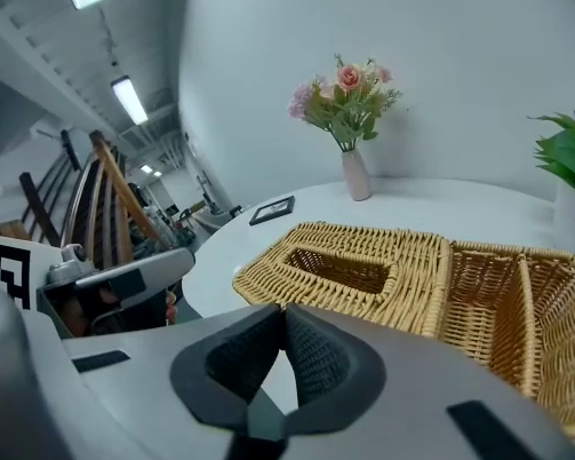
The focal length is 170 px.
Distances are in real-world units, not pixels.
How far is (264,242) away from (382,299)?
375 mm

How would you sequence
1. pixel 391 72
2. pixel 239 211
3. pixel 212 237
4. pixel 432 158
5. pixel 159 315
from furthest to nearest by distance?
pixel 239 211 → pixel 212 237 → pixel 432 158 → pixel 391 72 → pixel 159 315

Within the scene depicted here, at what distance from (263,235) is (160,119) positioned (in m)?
3.610

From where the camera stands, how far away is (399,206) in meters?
0.342

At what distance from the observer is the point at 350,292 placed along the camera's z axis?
13.1 centimetres

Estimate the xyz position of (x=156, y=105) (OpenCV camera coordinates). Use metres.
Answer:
(-2.203, -2.051, 2.049)

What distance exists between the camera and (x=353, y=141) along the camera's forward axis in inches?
14.27

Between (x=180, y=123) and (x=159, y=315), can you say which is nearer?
(x=159, y=315)

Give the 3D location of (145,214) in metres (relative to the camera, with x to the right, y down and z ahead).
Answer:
(-2.099, -0.201, 2.126)

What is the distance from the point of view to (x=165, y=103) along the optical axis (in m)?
2.078

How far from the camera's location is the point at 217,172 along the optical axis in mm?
2113

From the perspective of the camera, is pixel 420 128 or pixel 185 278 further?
pixel 185 278

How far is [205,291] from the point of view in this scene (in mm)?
382

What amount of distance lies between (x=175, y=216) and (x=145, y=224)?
216.2cm

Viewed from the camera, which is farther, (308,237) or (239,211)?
(239,211)

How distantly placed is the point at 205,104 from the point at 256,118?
82.6cm

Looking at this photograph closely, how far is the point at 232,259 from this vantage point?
1.502ft

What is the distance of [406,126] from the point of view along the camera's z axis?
33.8 centimetres

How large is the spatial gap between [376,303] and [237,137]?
1266 millimetres

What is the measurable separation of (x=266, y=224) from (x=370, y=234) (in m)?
0.405

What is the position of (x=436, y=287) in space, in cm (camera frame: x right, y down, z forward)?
(10.4, 4.2, 9.9)

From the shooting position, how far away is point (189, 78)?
111.0 cm

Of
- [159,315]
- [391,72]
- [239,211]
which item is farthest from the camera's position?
[239,211]
